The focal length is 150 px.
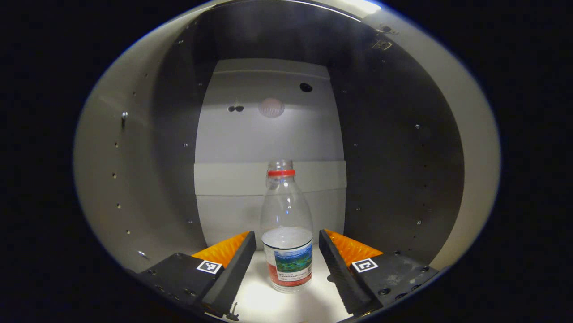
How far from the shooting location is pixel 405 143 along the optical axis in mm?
157

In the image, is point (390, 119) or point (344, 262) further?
point (390, 119)

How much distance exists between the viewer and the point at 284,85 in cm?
32.6

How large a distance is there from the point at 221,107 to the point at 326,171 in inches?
11.71

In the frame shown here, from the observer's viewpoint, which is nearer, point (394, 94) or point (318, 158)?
point (394, 94)

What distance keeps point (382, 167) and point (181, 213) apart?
14.51 inches

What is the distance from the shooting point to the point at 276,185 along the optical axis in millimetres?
157

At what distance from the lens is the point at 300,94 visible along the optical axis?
1.085 feet

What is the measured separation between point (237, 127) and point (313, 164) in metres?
0.189

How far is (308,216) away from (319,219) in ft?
0.561

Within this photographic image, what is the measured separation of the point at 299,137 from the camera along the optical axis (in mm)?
318

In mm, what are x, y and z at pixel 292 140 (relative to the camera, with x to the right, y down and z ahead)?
(15, -59, 314)

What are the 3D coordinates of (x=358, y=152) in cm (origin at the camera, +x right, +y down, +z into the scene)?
(15.9, -2.8, 28.0)

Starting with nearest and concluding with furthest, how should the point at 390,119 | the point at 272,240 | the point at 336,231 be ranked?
the point at 272,240
the point at 390,119
the point at 336,231

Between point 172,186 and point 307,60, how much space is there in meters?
0.519

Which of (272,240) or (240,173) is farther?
(240,173)

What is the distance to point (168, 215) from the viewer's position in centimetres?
14.9

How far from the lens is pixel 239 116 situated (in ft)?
0.979

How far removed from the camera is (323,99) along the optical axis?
0.343 m

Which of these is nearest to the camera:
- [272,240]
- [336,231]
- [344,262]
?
[344,262]

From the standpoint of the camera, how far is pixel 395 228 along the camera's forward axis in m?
0.161

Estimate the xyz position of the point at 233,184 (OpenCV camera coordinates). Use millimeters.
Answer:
(-102, 46, 269)

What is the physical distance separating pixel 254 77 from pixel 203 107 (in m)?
0.160
